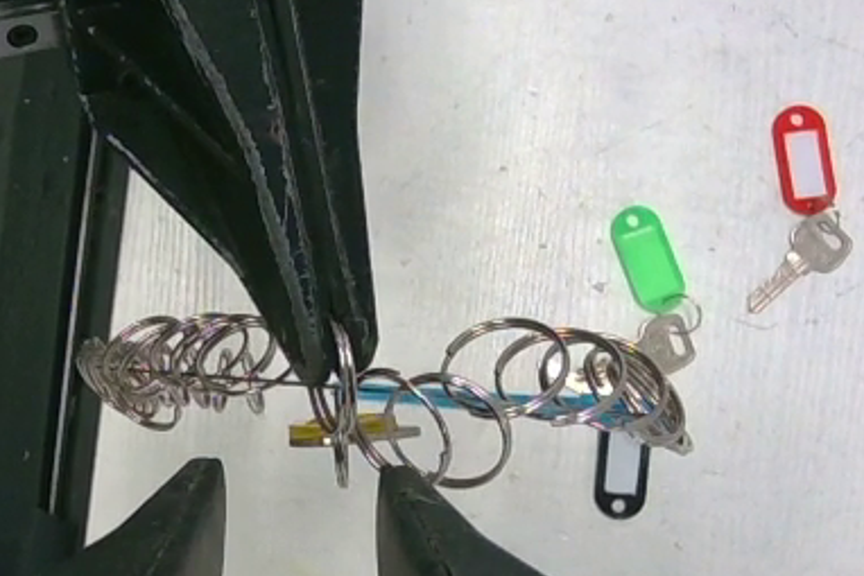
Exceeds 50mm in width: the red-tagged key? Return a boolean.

False

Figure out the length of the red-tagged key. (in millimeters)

51mm

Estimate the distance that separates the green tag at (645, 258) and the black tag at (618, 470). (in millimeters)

95mm

